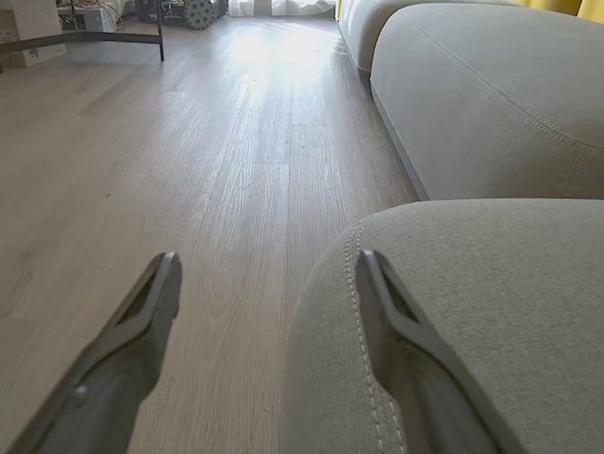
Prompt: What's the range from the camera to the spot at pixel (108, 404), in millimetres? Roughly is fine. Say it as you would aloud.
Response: Seventy-four millimetres

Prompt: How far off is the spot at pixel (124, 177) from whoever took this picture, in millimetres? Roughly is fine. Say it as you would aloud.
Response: One thousand ninety millimetres

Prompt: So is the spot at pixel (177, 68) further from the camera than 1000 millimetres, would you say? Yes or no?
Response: Yes

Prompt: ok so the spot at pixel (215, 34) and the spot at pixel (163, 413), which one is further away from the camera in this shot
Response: The spot at pixel (215, 34)

